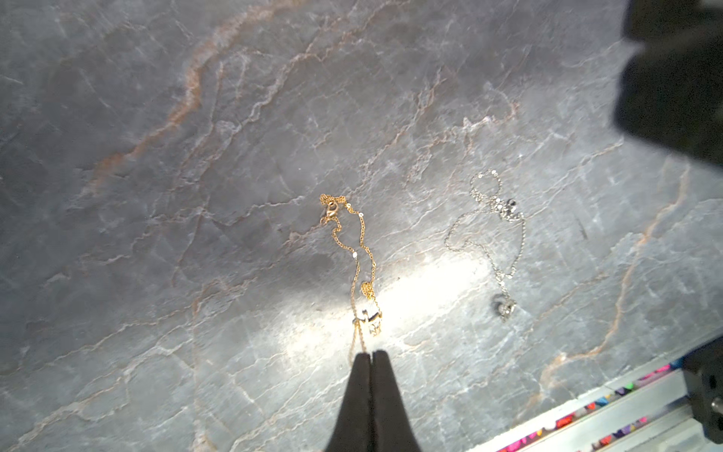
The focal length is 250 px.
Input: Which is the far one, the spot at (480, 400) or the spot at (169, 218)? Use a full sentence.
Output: In this photo, of the spot at (480, 400) and the spot at (169, 218), the more distant one is the spot at (480, 400).
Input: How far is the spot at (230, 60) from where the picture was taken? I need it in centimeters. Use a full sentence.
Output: The distance between the lens and the spot at (230, 60) is 14.4 cm.
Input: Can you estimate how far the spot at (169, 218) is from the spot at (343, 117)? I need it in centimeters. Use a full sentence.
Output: A string stretched from the spot at (343, 117) to the spot at (169, 218) would measure 11.6 cm.
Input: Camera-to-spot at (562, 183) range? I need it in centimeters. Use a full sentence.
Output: The spot at (562, 183) is at a depth of 16.9 cm.
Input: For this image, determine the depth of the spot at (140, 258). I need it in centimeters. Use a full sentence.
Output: From where the picture was taken, the spot at (140, 258) is about 14.7 cm away.
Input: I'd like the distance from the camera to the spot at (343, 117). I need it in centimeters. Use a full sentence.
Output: From the viewpoint of this photo, the spot at (343, 117) is 15.2 cm away.
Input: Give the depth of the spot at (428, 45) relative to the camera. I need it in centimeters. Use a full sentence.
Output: The spot at (428, 45) appears at a camera distance of 15.4 cm.
